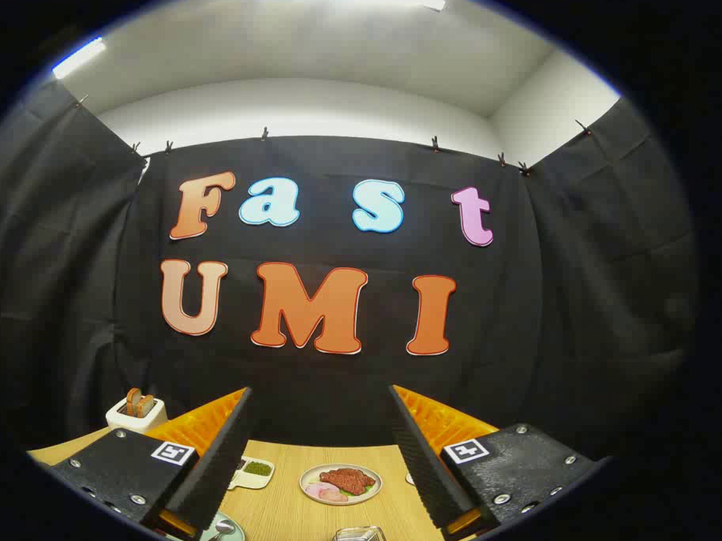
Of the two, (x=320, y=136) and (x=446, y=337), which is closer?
(x=446, y=337)

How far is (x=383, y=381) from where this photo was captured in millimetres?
784

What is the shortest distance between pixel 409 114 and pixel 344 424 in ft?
5.455

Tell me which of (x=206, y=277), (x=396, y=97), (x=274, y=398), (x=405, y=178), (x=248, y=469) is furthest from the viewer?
(x=396, y=97)

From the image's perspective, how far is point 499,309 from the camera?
34.65 inches

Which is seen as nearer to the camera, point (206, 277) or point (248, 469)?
point (248, 469)

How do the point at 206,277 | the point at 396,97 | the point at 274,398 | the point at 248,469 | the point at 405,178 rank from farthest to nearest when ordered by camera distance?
the point at 396,97, the point at 405,178, the point at 206,277, the point at 274,398, the point at 248,469

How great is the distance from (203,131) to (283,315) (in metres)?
1.185

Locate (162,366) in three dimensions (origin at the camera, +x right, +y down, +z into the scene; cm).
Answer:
(-75.5, 42.3, 71.2)

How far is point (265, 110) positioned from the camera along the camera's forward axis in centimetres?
105.7

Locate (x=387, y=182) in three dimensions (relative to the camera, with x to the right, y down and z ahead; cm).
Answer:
(11.1, -39.4, 96.0)

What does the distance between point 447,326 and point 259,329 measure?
0.638m

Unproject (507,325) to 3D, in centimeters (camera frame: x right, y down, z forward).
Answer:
(57.9, 23.0, 87.0)

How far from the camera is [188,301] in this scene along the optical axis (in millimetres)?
777

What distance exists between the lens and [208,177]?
2.941 feet

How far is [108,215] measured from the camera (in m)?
0.706

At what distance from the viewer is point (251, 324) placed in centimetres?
78.3

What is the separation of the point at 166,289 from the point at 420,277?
948 mm

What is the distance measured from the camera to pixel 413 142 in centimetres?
108.7

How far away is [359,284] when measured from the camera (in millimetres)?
843

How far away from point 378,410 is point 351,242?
66.9 cm

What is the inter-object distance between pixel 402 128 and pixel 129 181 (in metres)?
1.394

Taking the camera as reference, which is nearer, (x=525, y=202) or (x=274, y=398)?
(x=274, y=398)
